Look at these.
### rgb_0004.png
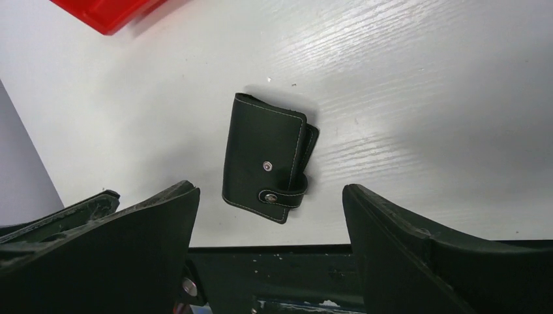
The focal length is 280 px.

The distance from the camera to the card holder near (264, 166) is 245 millimeters.
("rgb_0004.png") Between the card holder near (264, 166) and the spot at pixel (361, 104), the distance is 95 millimeters.
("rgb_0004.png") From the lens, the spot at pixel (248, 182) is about 259 millimeters away.
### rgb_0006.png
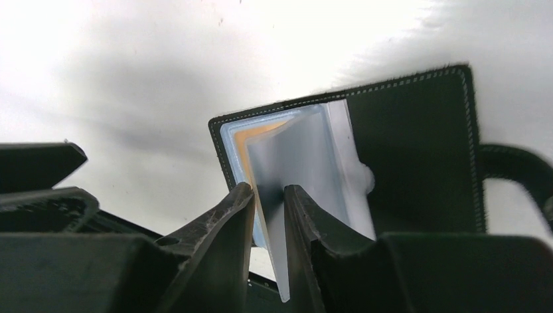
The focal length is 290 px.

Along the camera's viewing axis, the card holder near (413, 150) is 154 millimeters out.
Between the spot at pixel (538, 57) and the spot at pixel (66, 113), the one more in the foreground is the spot at pixel (538, 57).
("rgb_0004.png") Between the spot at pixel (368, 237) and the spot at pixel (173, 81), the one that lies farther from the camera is the spot at pixel (173, 81).
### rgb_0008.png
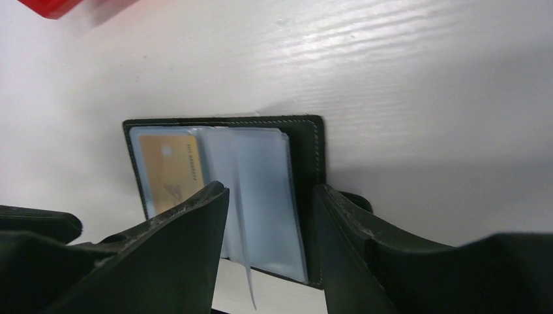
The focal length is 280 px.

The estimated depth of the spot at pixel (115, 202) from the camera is 263 millimeters.
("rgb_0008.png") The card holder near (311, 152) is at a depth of 152 millimeters.
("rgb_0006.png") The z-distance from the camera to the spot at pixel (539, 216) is 151 millimeters.
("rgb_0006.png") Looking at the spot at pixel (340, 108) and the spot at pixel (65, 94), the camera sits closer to the spot at pixel (340, 108).
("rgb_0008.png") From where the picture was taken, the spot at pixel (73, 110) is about 257 millimeters away.
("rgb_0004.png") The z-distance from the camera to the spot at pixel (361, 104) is 206 millimeters.
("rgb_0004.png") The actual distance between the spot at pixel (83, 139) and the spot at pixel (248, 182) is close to 330 millimeters.
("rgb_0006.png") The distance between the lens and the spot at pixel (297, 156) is 153 millimeters.
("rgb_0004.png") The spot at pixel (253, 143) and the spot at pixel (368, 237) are 153 millimeters apart.
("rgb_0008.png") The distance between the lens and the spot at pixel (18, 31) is 264 millimeters.
